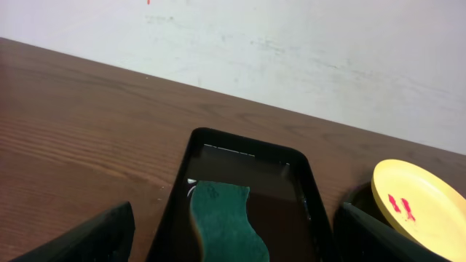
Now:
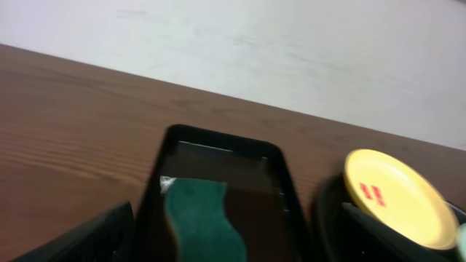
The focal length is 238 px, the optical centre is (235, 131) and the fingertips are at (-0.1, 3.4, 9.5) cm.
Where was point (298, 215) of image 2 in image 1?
[324, 225]
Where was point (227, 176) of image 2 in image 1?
[250, 181]
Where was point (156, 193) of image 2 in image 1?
[182, 194]
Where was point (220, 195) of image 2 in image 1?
[245, 199]
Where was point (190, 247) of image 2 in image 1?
[214, 250]
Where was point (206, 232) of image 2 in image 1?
[230, 236]
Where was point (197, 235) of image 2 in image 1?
[220, 238]
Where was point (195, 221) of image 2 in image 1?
[219, 224]
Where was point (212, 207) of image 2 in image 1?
[236, 211]
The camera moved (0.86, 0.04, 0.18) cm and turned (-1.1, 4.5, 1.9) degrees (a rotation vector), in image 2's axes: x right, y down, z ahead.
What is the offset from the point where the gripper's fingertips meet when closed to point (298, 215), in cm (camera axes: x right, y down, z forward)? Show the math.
Same point in image 1: (324, 225)
Lens distortion: small
With the camera's turn undone = (324, 225) rotated by (1.1, -4.5, -1.9) degrees = (306, 215)
Shift in x = 306 - 298 = 8 px, too small to triangulate
Depth ≈ 29.6 cm
Right of the camera ≈ 7.9 cm
Down from the camera ≈ 10.6 cm
From the fingertips = (right, down, depth) - fingertips = (7.9, 10.6, 29.6) - (-0.1, 3.4, 9.5) = (8.0, 7.2, 20.1) cm
Would the fingertips close on that exact spot? no
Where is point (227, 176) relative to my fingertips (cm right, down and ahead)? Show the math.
Same point in image 1: (250, 181)
Lens distortion: small
With the camera's turn undone = (250, 181) rotated by (1.1, -4.5, -1.9) degrees = (233, 176)
Shift in x = 233 - 227 = 6 px, too small to triangulate
Depth ≈ 35.0 cm
Right of the camera = (x - centre x) * depth / focal length = (227 - 235) * 35.0 / 238 = -1.2 cm
Down from the camera = (y - centre y) * depth / focal length = (176 - 131) * 35.0 / 238 = 6.6 cm
From the fingertips = (right, down, depth) - fingertips = (-1.2, 6.6, 35.0) - (-0.1, 3.4, 9.5) = (-1.1, 3.2, 25.5) cm
Would the fingertips close on that exact spot? no
